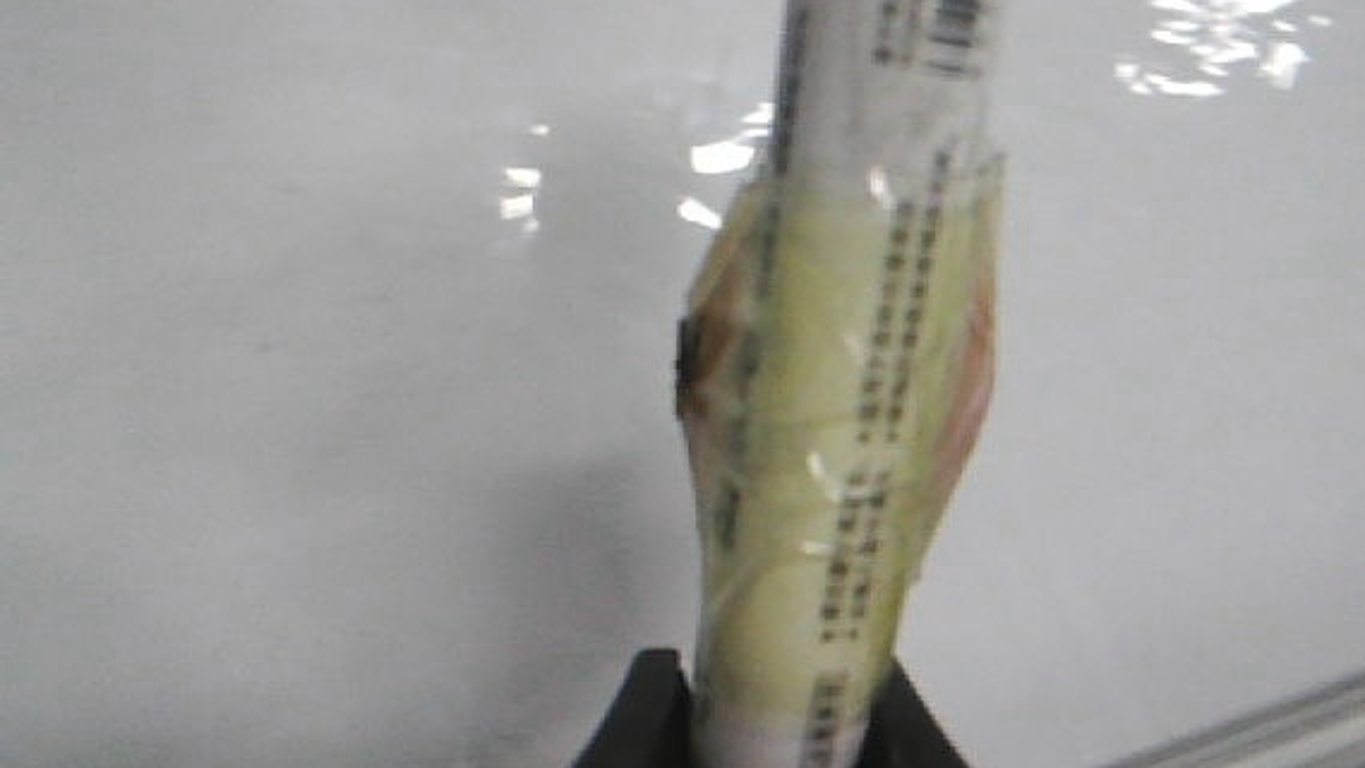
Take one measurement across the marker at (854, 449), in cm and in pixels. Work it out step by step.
Real span ~ 2.2 cm
Endpoints: (687, 441), (967, 455)
Span in the image = sqrt((967 - 687)**2 + (455 - 441)**2) = 280 px
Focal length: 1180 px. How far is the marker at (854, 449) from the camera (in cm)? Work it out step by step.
Distance = focal length * real span / span in the image = 1180 * 2.2 / 280 = 9.3 cm
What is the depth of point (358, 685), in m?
0.170
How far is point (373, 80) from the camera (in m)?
0.161
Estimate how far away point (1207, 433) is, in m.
0.202
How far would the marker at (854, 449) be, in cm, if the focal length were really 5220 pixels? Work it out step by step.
Distance = focal length * real span / span in the image = 5220 * 2.2 / 280 = 41.0 cm
